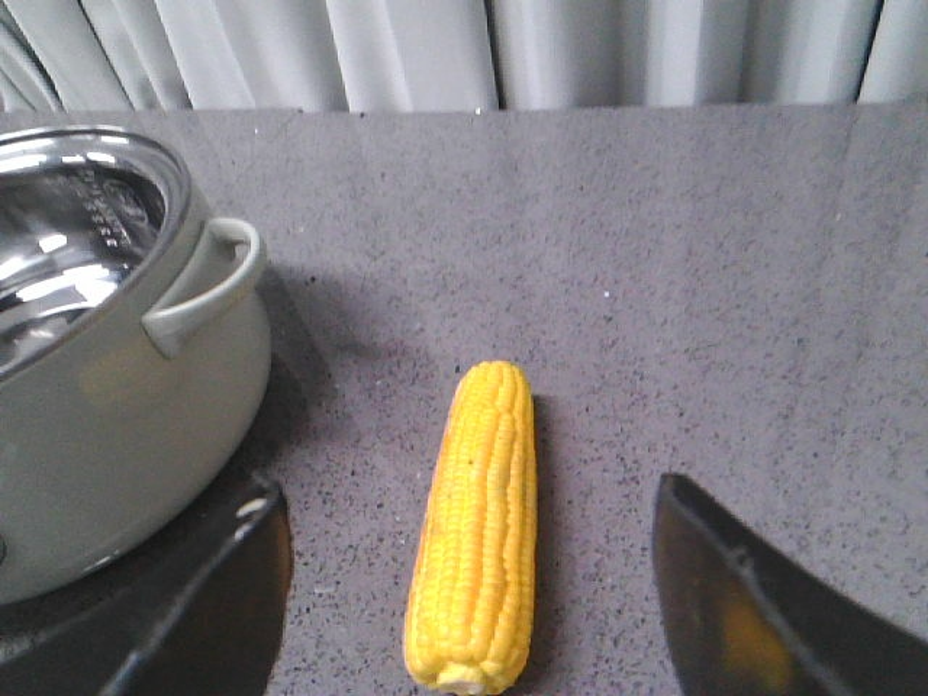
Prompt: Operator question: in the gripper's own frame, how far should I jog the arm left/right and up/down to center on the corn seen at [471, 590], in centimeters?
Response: 0.2 right, 11.3 down

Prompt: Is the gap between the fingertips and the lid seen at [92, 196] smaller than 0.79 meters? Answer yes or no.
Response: Yes

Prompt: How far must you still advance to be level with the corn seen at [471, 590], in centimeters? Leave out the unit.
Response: 11.7

